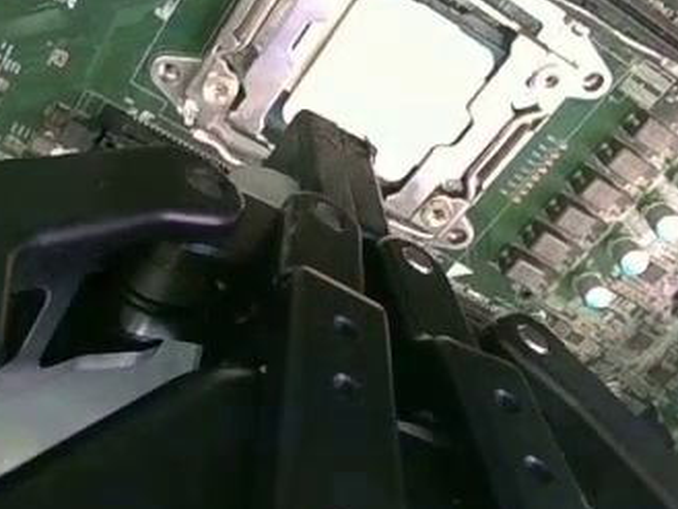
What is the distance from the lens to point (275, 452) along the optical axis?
0.236ft

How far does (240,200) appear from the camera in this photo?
0.370 feet

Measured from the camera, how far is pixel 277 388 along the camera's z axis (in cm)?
8.1

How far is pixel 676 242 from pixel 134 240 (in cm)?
19.6

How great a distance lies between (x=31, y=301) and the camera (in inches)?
3.58

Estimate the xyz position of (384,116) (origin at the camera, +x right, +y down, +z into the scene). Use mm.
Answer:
(11, -36, 209)

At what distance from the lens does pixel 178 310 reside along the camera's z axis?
0.357 ft

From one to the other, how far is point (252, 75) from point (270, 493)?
5.84 inches

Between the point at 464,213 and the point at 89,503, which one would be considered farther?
the point at 464,213

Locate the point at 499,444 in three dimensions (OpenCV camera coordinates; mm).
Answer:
(16, 20, 88)

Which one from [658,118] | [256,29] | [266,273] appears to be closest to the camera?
[266,273]

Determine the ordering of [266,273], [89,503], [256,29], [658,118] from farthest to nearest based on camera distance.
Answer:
[658,118], [256,29], [266,273], [89,503]

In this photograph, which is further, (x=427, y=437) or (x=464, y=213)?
(x=464, y=213)

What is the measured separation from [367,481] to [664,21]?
0.17 m

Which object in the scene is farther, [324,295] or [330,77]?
[330,77]

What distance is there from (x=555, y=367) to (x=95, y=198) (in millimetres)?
67

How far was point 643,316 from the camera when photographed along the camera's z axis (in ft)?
0.87

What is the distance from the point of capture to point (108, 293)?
0.10 m

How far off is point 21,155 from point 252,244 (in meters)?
0.13

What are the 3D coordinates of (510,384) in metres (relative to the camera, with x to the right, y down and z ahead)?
(0.020, 0.015, 0.101)

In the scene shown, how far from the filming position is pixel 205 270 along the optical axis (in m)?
0.11

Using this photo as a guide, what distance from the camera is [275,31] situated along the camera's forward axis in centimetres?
19.5

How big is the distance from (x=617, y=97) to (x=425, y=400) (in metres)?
0.15
